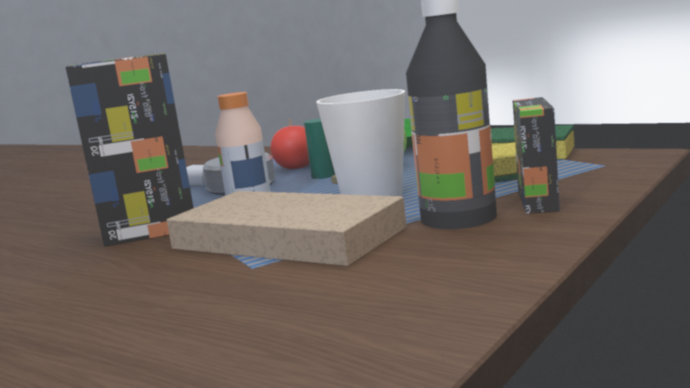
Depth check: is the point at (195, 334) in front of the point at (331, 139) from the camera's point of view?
yes

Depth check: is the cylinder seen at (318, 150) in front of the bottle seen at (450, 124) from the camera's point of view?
no

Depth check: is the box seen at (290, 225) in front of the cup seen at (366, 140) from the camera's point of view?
yes

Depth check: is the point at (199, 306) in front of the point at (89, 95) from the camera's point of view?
yes

